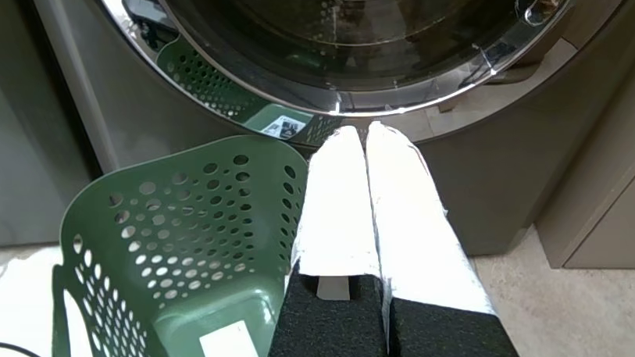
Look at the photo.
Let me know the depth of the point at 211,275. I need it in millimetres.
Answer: Approximately 758 millimetres.
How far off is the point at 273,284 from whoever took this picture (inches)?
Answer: It's roughly 31.0 inches from the lens.
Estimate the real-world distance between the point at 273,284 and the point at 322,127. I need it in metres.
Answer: Around 0.309 metres.
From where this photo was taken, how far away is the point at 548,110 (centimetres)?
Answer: It's roughly 60.1 centimetres from the lens.
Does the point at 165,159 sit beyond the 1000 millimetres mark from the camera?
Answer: no
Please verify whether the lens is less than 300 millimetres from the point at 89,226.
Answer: no
